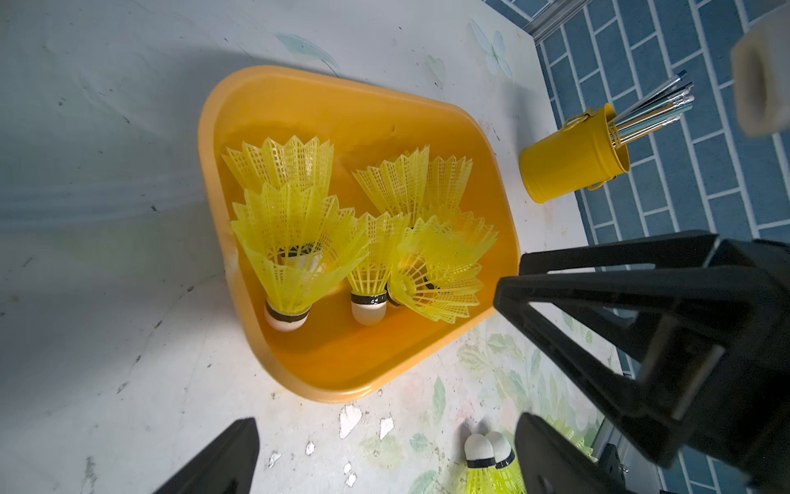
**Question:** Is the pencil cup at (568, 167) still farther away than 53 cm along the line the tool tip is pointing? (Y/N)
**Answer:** N

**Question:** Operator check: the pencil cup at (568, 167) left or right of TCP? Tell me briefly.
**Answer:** Measured against the claw, the pencil cup at (568, 167) lies right.

